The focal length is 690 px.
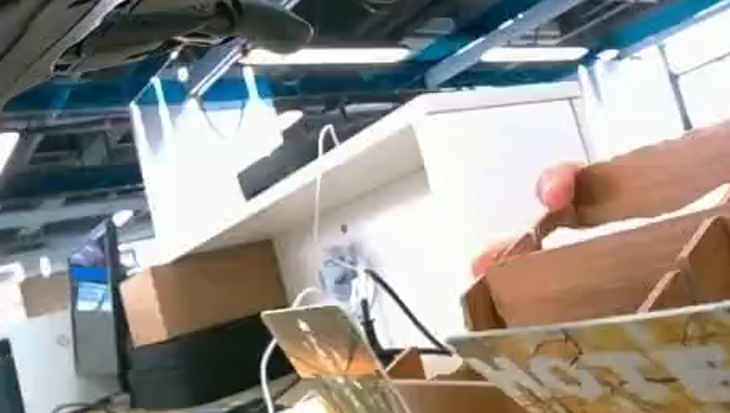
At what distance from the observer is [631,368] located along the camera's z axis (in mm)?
80

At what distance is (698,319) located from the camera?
0.067 meters

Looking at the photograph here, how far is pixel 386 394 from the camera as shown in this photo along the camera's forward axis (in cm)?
17.0

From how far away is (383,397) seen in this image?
0.564ft

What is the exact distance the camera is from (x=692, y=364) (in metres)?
0.073

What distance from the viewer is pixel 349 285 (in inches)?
40.34

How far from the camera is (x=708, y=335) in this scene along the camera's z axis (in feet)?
0.221

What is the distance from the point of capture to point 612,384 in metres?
0.085

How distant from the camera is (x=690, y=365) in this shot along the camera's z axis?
73 mm
